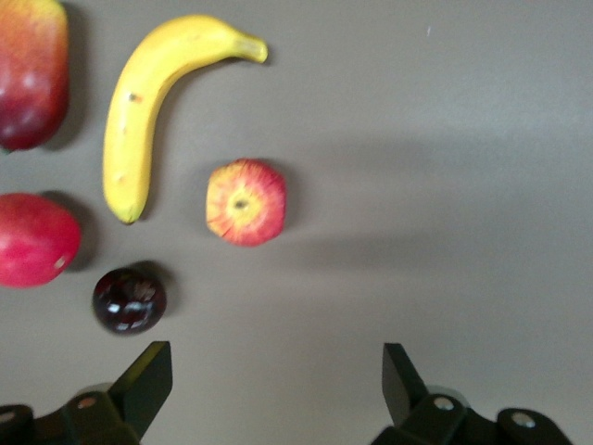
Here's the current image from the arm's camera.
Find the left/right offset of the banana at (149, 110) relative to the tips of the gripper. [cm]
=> Approximately 10.9 centimetres to the left.
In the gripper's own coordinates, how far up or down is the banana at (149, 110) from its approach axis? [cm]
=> Target offset 14.3 centimetres up.
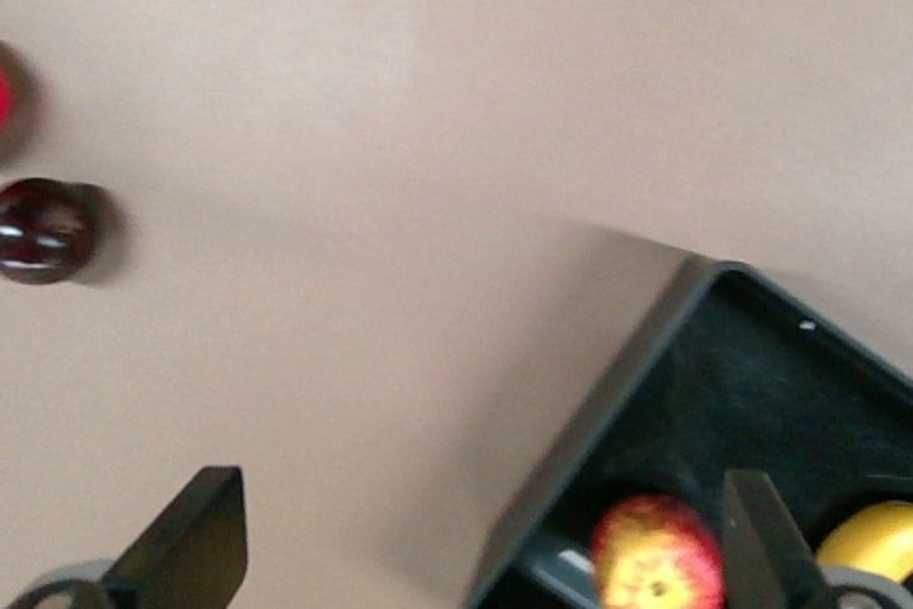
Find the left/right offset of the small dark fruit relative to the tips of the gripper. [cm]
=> Approximately 26.1 centimetres to the left.
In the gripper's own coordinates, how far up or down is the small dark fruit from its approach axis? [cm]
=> Target offset 2.5 centimetres up.
